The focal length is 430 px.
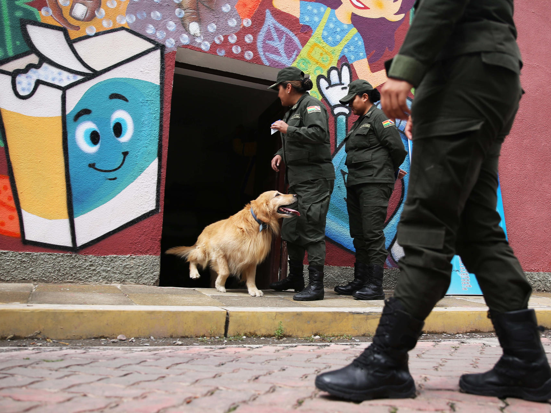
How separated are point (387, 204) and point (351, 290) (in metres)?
0.96

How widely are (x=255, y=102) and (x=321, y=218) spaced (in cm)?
426

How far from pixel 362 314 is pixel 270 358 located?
4.08ft

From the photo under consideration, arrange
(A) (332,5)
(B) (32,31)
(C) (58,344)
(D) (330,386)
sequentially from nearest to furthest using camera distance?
1. (D) (330,386)
2. (C) (58,344)
3. (B) (32,31)
4. (A) (332,5)

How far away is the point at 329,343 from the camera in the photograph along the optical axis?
9.82 feet

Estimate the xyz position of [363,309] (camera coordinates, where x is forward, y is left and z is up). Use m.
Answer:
(3.47, -0.71, -0.83)

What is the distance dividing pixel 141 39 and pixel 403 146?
286cm

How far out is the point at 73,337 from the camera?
2.68m

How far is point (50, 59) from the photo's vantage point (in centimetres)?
410

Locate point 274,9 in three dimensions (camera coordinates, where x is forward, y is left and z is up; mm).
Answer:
(4973, 7, 2274)

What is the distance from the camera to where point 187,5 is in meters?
4.60

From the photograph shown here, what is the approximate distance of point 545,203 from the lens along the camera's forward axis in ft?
20.1

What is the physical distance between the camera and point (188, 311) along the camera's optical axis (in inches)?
115

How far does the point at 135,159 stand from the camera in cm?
435

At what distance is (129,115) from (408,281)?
11.8ft

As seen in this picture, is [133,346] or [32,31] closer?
[133,346]

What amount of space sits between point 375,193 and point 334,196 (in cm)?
104

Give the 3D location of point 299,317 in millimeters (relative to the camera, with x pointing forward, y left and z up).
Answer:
(3165, -176, -819)

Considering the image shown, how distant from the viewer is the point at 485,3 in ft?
5.34

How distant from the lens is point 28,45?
4.03 m

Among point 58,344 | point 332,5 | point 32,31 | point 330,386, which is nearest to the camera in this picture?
point 330,386

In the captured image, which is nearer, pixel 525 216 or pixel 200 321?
pixel 200 321

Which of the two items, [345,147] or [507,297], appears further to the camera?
[345,147]
